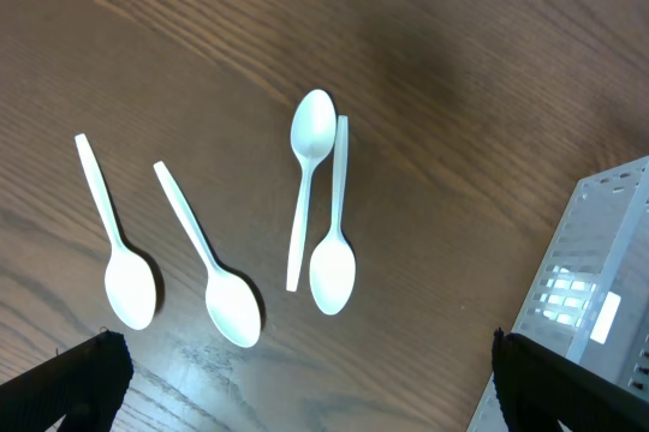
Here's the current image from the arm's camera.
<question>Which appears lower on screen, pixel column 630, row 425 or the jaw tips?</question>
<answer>pixel column 630, row 425</answer>
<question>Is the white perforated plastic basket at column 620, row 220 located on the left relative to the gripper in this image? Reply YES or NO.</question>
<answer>NO</answer>
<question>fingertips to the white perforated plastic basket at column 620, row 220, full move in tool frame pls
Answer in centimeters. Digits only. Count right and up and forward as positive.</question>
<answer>[21.9, -4.8, 17.1]</answer>
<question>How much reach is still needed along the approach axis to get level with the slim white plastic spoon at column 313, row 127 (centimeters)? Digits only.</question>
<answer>25.5</answer>
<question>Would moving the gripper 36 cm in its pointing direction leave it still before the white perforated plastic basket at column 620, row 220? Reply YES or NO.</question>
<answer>NO</answer>
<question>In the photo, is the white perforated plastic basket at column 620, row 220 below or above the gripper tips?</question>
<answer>above</answer>
